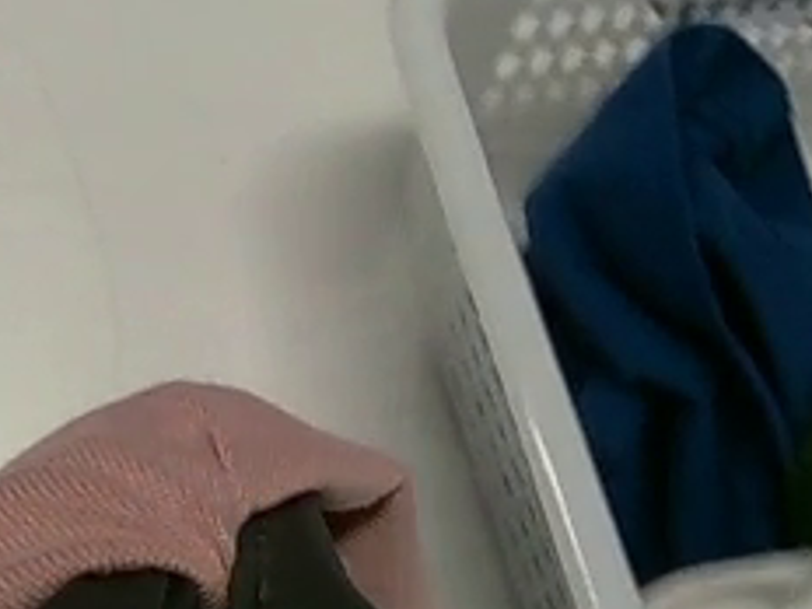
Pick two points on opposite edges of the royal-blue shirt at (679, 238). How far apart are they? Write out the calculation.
Actual size ≈ 11.5 cm
Edge pixels: (624, 83), (783, 528)
Apparent size = √((783 − 624)² + (528 − 83)²) = 473 px
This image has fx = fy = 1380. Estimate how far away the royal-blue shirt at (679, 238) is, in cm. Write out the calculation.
Depth = focal length × actual size ÷ apparent size = 1380 × 11.5 ÷ 473 = 33.6 cm
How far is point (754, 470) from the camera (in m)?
0.317
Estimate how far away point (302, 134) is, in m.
0.412
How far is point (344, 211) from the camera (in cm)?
40.6
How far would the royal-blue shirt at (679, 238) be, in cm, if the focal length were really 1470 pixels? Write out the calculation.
Depth = focal length × actual size ÷ apparent size = 1470 × 11.5 ÷ 473 = 35.7 cm
